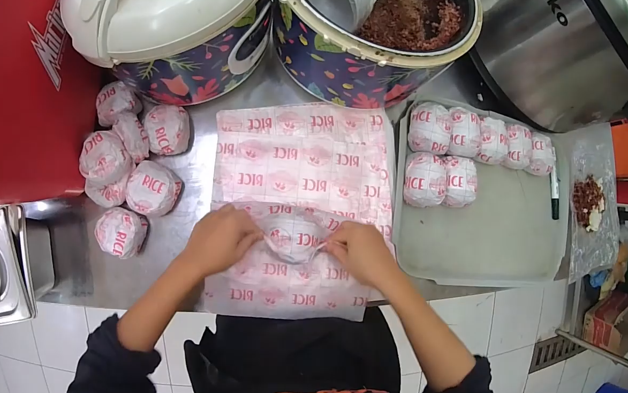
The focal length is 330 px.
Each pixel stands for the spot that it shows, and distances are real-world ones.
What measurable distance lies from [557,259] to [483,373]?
0.360m

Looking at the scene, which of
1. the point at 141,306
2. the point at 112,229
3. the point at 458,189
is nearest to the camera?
the point at 141,306

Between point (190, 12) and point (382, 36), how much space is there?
272 mm

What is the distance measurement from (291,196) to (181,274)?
0.642 feet

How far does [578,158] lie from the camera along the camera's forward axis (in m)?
0.550

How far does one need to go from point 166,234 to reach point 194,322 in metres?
0.219

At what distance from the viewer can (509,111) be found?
0.522 m

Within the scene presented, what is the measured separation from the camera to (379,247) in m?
0.406

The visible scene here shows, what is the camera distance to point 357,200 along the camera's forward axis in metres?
0.491

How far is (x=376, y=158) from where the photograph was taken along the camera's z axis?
49.5 cm

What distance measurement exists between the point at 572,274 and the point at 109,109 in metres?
0.930

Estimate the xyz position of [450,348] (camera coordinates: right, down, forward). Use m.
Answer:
(0.173, 0.181, 0.349)

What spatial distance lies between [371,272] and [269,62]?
367 millimetres

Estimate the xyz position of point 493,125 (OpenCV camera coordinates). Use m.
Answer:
(0.304, -0.124, 0.488)

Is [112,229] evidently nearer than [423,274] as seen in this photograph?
Yes

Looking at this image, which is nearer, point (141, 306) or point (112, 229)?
point (141, 306)

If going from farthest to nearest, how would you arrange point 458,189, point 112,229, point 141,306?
point 458,189 > point 112,229 > point 141,306

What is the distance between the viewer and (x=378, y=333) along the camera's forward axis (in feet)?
1.643

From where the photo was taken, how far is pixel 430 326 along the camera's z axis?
1.182 ft

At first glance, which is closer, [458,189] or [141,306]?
[141,306]

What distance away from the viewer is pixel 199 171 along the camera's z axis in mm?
475

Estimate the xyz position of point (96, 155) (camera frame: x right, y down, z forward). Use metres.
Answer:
(-0.293, -0.063, 0.376)

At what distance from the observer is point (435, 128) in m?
0.466
